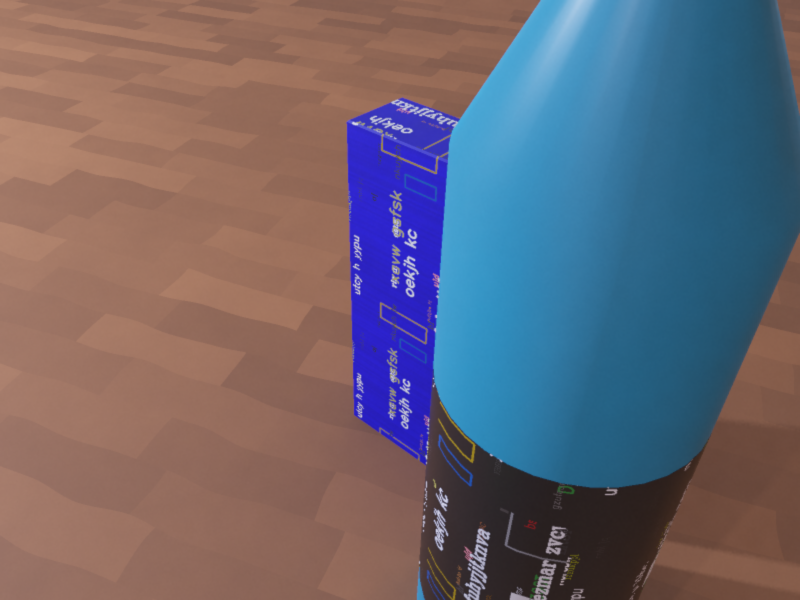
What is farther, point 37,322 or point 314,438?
point 37,322

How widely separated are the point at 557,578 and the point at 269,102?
0.67 metres

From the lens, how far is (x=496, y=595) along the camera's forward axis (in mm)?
235

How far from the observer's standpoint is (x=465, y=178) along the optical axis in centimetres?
16.5

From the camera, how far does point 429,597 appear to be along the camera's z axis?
27.8cm

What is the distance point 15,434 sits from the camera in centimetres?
40.0

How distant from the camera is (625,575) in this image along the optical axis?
22.5cm

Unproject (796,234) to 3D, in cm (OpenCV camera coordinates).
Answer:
(8.9, -1.5, 15.8)

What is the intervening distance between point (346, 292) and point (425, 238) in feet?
0.70

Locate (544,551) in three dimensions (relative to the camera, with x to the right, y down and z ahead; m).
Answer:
(0.043, 0.076, 0.212)

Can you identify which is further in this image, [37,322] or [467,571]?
[37,322]

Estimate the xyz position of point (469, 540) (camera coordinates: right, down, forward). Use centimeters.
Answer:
(2.3, 7.8, 22.9)

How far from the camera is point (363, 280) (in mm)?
348

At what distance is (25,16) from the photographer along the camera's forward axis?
997 millimetres

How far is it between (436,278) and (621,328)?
15.8cm

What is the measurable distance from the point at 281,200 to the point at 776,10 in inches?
19.74

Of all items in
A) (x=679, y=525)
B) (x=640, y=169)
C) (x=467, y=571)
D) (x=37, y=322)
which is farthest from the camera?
(x=37, y=322)

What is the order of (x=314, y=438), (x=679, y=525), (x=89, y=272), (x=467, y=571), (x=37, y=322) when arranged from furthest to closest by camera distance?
(x=89, y=272)
(x=37, y=322)
(x=314, y=438)
(x=679, y=525)
(x=467, y=571)

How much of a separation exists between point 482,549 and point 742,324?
0.361 feet

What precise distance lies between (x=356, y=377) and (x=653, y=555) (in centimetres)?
19.9

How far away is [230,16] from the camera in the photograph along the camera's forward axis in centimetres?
101.9

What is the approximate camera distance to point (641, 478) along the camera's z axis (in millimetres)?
191
